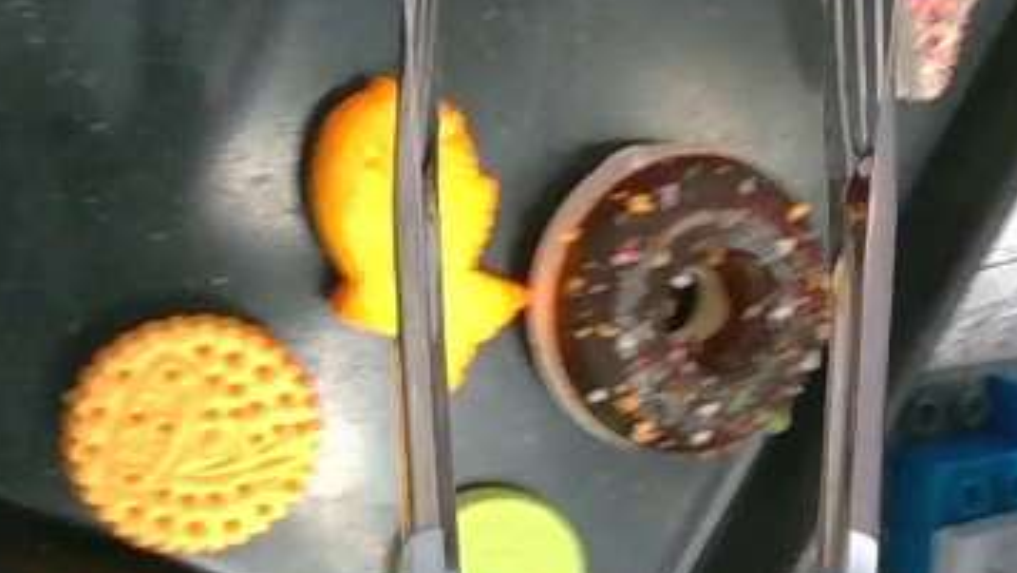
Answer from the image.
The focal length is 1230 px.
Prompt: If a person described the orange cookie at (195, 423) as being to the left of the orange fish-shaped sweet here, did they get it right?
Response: yes

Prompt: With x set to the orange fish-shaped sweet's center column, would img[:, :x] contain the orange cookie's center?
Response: yes

